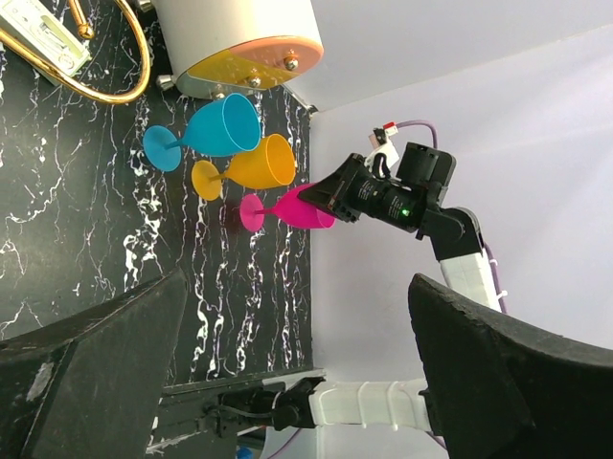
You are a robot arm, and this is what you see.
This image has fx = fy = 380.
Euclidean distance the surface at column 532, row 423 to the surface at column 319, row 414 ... 22.6 in.
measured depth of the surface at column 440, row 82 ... 38.0 in.
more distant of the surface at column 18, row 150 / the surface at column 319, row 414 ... The surface at column 319, row 414.
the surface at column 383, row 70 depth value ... 38.0 in.
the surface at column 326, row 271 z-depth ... 39.5 in.
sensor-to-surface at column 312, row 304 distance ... 38.1 in.
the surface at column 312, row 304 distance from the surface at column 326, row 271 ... 3.8 in.
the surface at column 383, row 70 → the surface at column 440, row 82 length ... 5.9 in.
